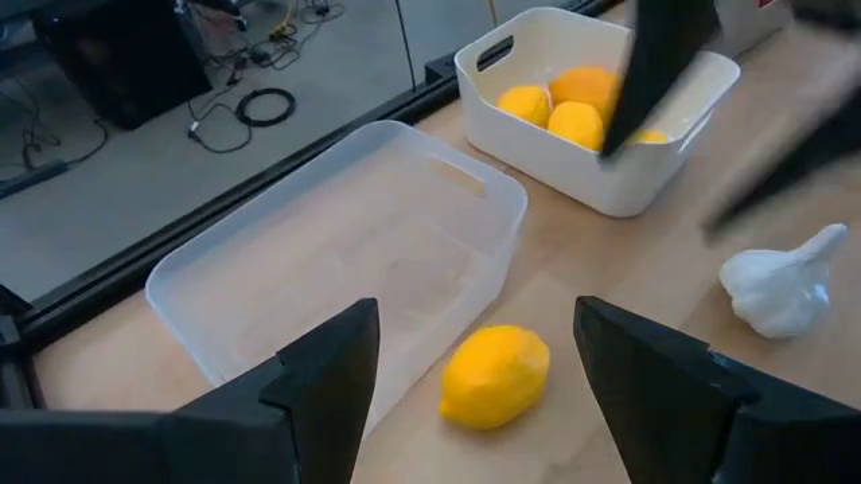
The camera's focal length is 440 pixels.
1. To centre the garlic bulb in the next shot, should the wrist yaw right or left?
Right.
2. Suppose the yellow lemon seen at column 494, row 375 gets packed so it sits right over the garlic bulb. In the photo, does the yellow lemon move right or left?
Right.
3. Trimming the image upward from its lower edge, which of the garlic bulb or the yellow lemon is the first to be trimmed off?
The yellow lemon.
